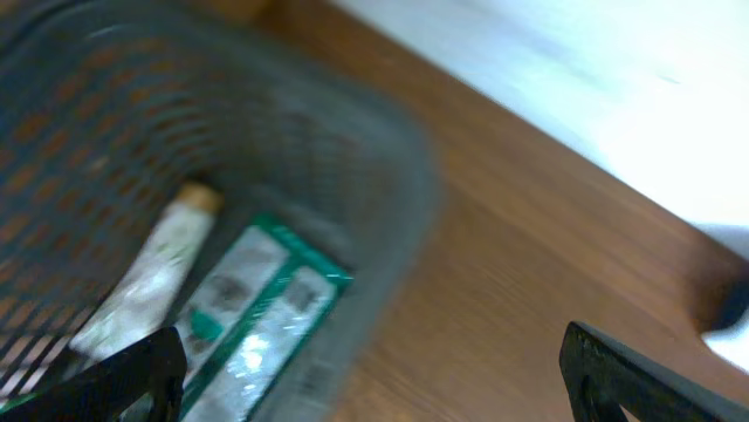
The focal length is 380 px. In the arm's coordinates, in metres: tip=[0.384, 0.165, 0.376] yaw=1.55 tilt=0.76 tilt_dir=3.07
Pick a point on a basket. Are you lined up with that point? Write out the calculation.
Basket: pixel (155, 99)
Where the gripper would land if it went straight down: (362, 338)
Error right in the image ≈ -0.185 m
Error up in the image ≈ 0.196 m
Image right, in the arm's axes = (cos(yaw), sin(yaw)) = (cos(1.55), sin(1.55)) = (0.021, 1.000)
Image up, in the arm's axes = (-sin(yaw), cos(yaw)) = (-1.000, 0.021)
Move = error right · image right + error up · image up = -0.185 · (0.021, 1.000) + 0.196 · (-1.000, 0.021) = (-0.200, -0.181) m
Goal = tip + move = (0.384, 0.165) + (-0.200, -0.181) = (0.184, -0.016) m
Length of the move = √((-0.200)² + (-0.181)²) = 0.270 m
Lined up (within 0.02 m)? 0.270 ≥ 0.02, so no
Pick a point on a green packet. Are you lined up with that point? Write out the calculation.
Green packet: pixel (263, 298)
Where the gripper would land if it went straight down: (362, 338)
Error right in the image ≈ -0.107 m
Error up in the image ≈ 0.039 m
Image right, in the arm's axes = (cos(yaw), sin(yaw)) = (cos(1.55), sin(1.55)) = (0.021, 1.000)
Image up, in the arm's axes = (-sin(yaw), cos(yaw)) = (-1.000, 0.021)
Move = error right · image right + error up · image up = -0.107 · (0.021, 1.000) + 0.039 · (-1.000, 0.021) = (-0.041, -0.106) m
Goal = tip + move = (0.384, 0.165) + (-0.041, -0.106) = (0.343, 0.059) m
Length of the move = √((-0.041)² + (-0.106)²) = 0.114 m
Lined up (within 0.02 m)? 0.114 ≥ 0.02, so no
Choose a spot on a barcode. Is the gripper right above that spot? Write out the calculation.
Barcode: pixel (300, 294)
Where the gripper would land if it went straight down: (362, 338)
Error right in the image ≈ -0.066 m
Error up in the image ≈ 0.043 m
Image right, in the arm's axes = (cos(yaw), sin(yaw)) = (cos(1.55), sin(1.55)) = (0.021, 1.000)
Image up, in the arm's axes = (-sin(yaw), cos(yaw)) = (-1.000, 0.021)
Move = error right · image right + error up · image up = -0.066 · (0.021, 1.000) + 0.043 · (-1.000, 0.021) = (-0.044, -0.065) m
Goal = tip + move = (0.384, 0.165) + (-0.044, -0.065) = (0.340, 0.100) m
Length of the move = √((-0.044)² + (-0.065)²) = 0.078 m
Lined up (within 0.02 m)? 0.078 ≥ 0.02, so no
